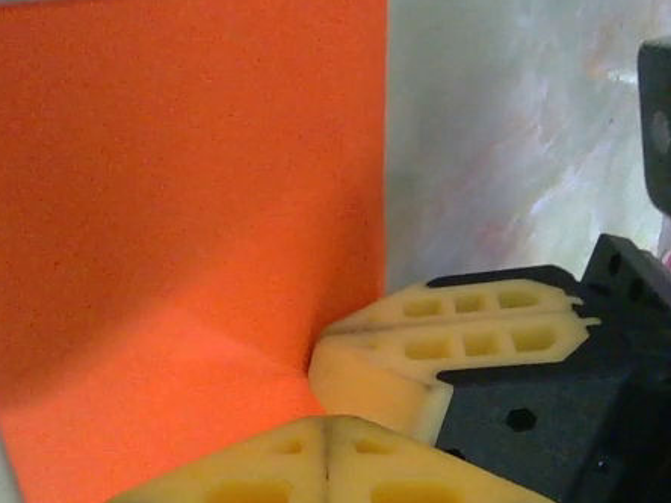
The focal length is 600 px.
which of the spot at [147, 429] and the spot at [321, 348] does the camera see from farther away -> spot at [321, 348]
Find the distance between the spot at [304, 8] and the camera. In centimetres, please. Roughly is fine. -> 11
In the actual world, the spot at [389, 434] is how far from the spot at [304, 8]? In centimetres, please. Roughly is fine. -> 8
What's the spatial distance between the spot at [364, 487] and the spot at [147, 429]? In centimetres, please. Roughly is fine. -> 7
Based on this photo, what's the distance between the spot at [661, 92] and the spot at [321, 348]? In centimetres, please. Roughly is fine. -> 10
